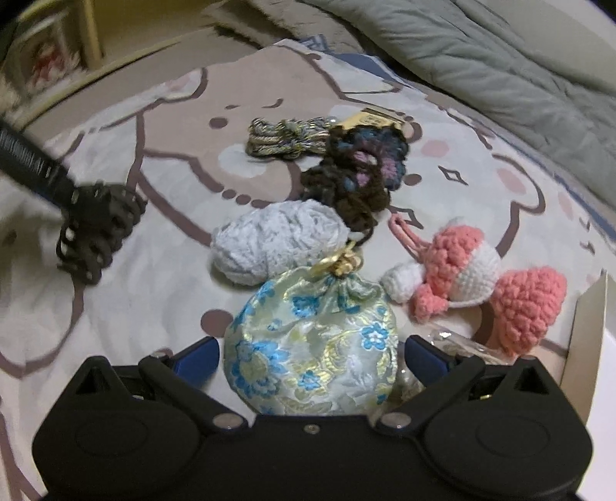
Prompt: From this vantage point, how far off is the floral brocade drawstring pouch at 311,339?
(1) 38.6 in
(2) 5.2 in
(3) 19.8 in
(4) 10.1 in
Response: 2

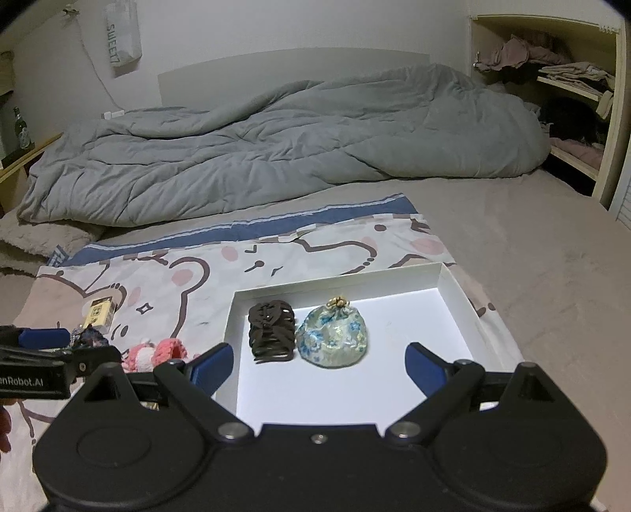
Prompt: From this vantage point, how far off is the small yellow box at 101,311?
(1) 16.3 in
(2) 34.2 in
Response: 1

